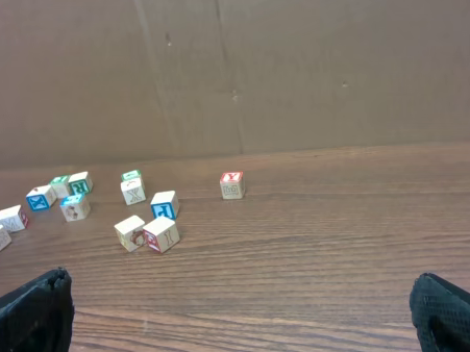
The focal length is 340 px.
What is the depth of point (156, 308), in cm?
33.8
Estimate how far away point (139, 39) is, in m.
0.605
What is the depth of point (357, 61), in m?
0.551
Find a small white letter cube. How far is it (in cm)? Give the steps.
Location: (129, 228)
Edge pixels: (125, 220), (139, 246)
Apparent size = √((139 − 125)² + (246 − 220)²) = 30 px
Real size ≈ 3.7 cm
Distance from the camera = focal length × real size / apparent size = 340 × 3.7 / 30 = 41.9 cm
